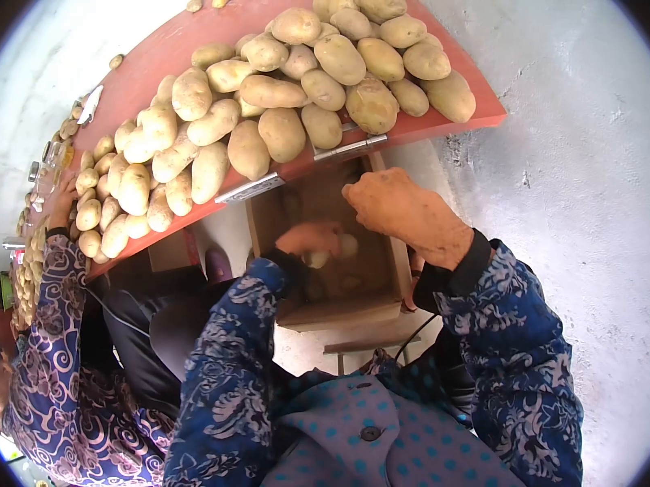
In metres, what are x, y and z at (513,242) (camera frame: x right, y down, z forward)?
(0.389, -0.006, 0.409)

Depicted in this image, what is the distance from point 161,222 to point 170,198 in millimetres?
44

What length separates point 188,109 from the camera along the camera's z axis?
235mm

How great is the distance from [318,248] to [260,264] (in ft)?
0.339

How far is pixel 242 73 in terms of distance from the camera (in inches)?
10.19

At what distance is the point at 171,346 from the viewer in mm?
294

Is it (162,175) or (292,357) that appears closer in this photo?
(162,175)

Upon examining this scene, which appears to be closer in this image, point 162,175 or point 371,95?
point 371,95

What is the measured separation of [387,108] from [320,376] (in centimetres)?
41.7

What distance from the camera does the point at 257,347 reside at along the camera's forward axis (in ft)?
1.007

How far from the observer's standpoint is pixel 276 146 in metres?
0.283

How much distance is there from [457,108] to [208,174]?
0.336 m

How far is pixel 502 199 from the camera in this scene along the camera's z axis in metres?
0.407

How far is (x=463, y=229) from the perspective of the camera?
0.653ft

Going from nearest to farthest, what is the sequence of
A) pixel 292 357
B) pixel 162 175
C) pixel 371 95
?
pixel 371 95 → pixel 162 175 → pixel 292 357

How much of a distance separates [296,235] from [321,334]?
0.457 m

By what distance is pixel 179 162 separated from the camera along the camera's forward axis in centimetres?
29.1

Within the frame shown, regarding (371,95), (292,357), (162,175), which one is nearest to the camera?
(371,95)

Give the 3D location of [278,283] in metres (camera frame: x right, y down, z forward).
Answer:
(-0.064, 0.055, 0.333)

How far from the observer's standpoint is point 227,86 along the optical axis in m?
0.264

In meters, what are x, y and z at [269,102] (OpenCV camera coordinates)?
(-0.066, -0.171, 0.263)

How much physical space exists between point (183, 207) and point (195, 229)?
0.502 meters

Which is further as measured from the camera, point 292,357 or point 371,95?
point 292,357
